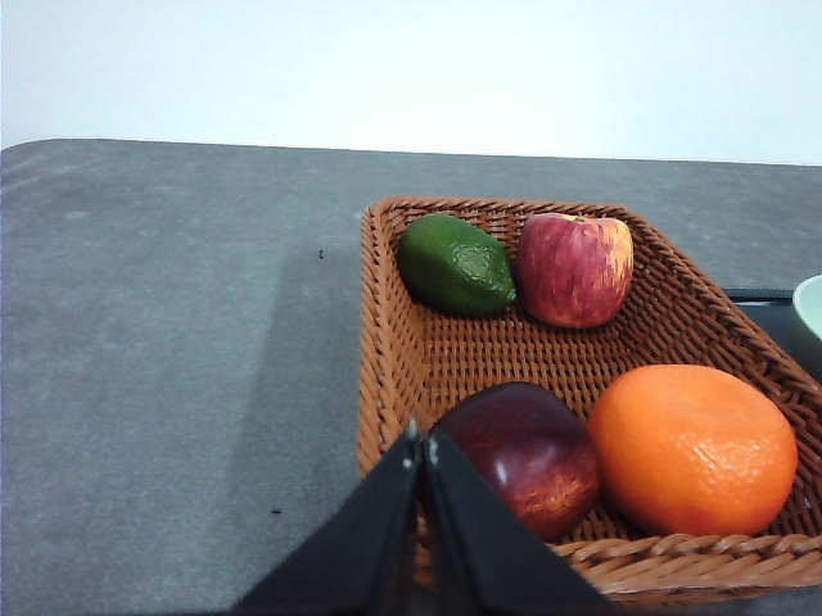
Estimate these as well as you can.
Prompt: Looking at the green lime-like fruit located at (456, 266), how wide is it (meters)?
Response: 0.06 meters wide.

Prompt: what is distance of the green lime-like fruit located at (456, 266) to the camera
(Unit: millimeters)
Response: Roughly 351 millimeters.

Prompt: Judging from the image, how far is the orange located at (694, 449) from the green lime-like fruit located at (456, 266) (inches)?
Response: Straight line: 7 inches.

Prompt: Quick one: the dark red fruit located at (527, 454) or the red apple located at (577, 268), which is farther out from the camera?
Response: I'd go with the red apple.

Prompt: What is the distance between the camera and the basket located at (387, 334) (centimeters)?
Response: About 26 centimeters from the camera.

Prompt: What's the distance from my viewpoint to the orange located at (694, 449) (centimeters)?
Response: It's roughly 21 centimeters from the lens.

